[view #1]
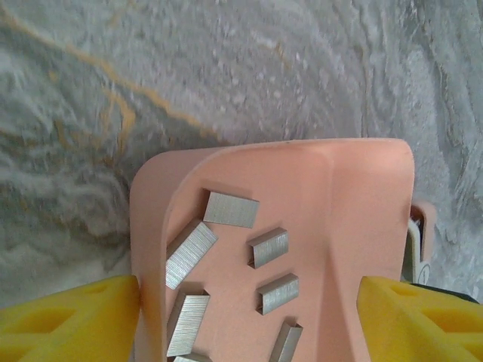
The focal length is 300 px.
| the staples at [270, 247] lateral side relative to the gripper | right |
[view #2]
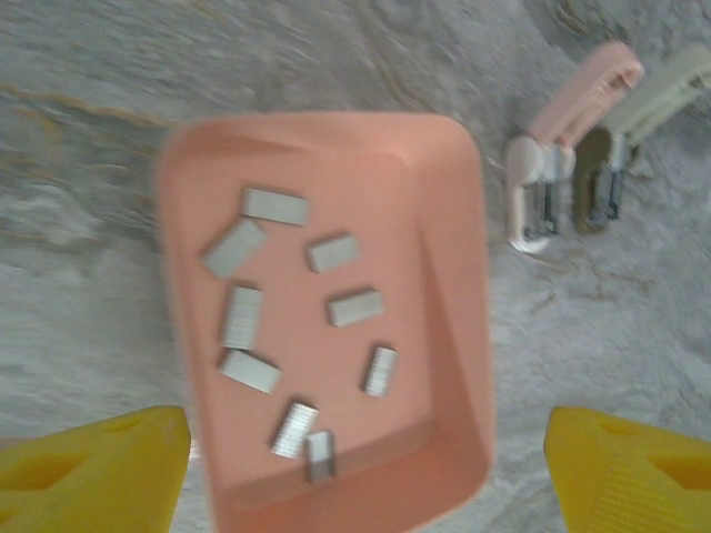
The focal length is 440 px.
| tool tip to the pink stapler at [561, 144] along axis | 18cm |
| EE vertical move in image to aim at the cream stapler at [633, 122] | up |
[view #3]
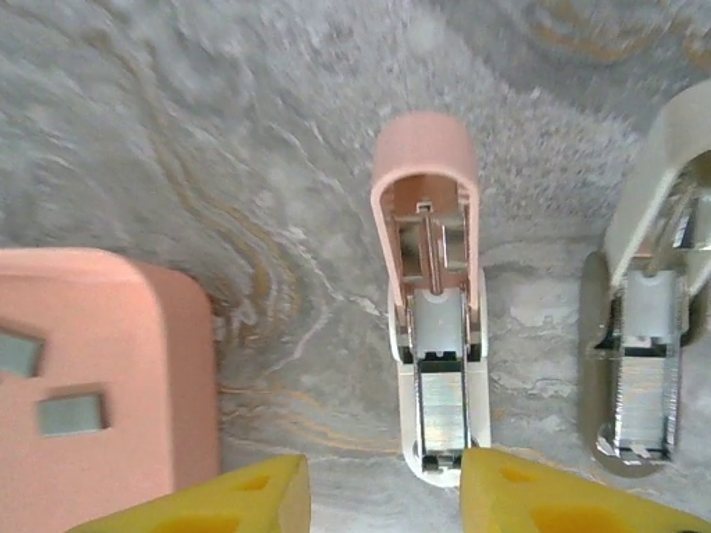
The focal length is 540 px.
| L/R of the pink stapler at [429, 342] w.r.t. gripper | right |
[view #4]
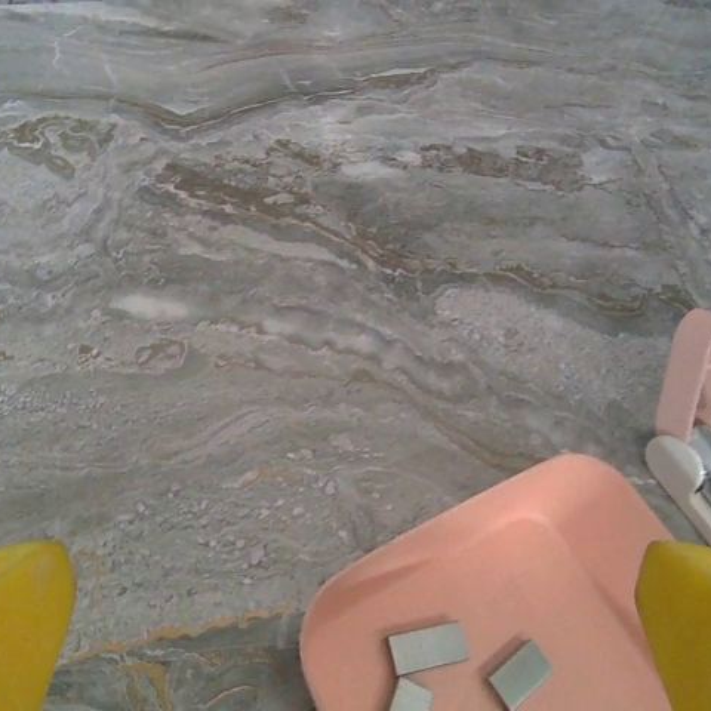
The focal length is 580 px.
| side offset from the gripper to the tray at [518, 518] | right by 7cm |
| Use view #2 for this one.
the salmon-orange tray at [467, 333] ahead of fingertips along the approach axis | 11cm |
